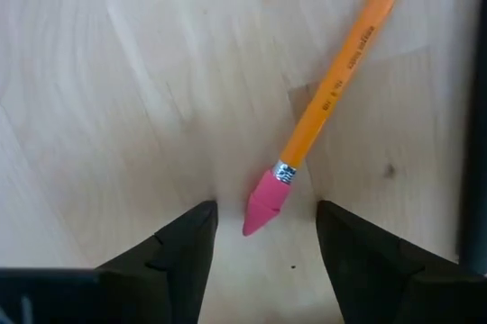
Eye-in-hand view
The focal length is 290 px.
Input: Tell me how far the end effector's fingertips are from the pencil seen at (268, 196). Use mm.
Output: 14 mm
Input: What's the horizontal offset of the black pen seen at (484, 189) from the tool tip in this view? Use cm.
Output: Right by 7.4 cm
